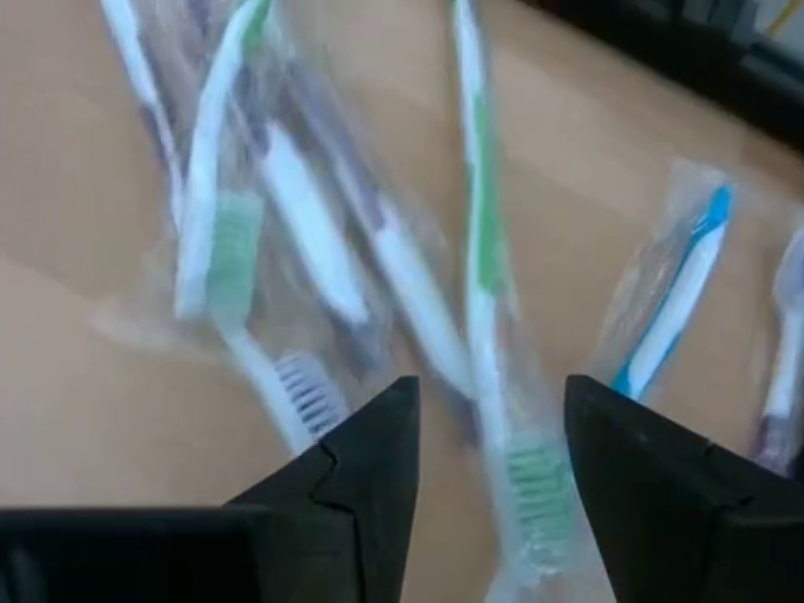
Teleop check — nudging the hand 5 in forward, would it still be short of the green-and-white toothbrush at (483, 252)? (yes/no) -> no
